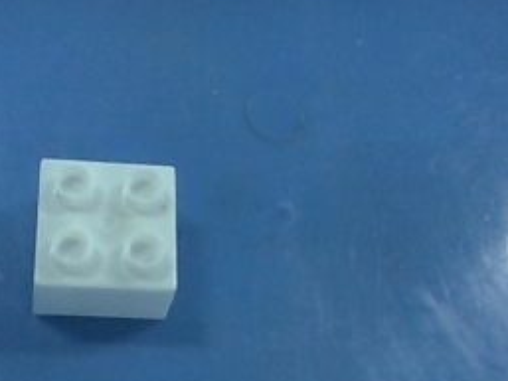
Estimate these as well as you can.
Should a rope on the tray @ [433, 30] be pulled rightwards to centre it in the frame?
Answer: no
The block @ [103, 214] lands on which side, left or right, if the image is flipped side-to-side?
Answer: right
If air were blown at the block @ [103, 214] from the outside inward toward the photo's middle, which way would the block @ [103, 214] be pushed, left or right?
Answer: right
